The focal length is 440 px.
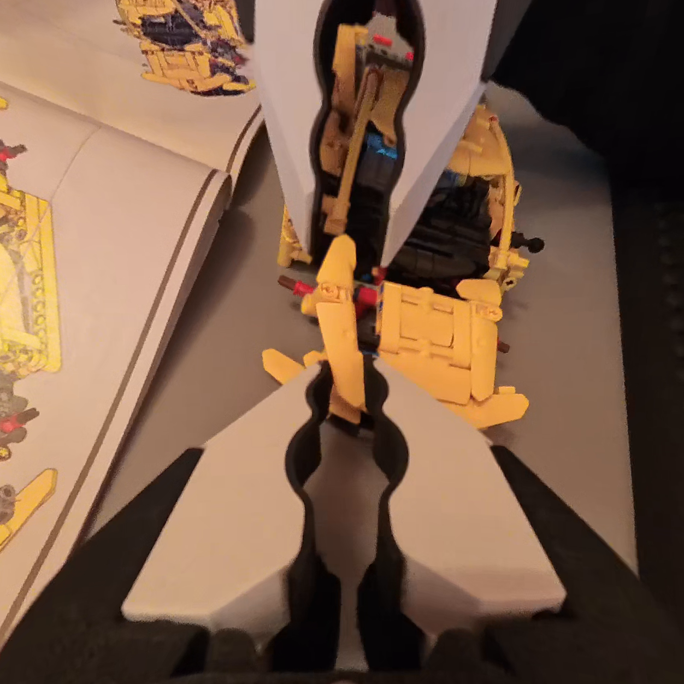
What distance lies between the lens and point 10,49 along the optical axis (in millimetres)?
234

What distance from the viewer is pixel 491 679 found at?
0.153 ft

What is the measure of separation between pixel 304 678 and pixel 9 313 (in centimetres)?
16.6

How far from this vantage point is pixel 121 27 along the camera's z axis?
0.29 metres

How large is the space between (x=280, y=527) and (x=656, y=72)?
1.188ft

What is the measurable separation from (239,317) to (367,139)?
0.10m

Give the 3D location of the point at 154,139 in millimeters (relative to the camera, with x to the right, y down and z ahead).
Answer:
(-90, -94, 231)

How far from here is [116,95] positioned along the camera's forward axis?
243 mm

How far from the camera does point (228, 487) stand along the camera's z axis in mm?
82

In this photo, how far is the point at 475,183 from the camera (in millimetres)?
244

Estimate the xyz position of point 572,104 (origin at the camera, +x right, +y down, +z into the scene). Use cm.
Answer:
(15.8, -15.7, 32.2)

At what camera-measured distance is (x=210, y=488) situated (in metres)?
0.08

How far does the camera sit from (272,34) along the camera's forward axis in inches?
5.73

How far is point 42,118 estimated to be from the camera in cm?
19.2

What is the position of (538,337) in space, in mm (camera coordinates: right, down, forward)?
(117, 0, 262)
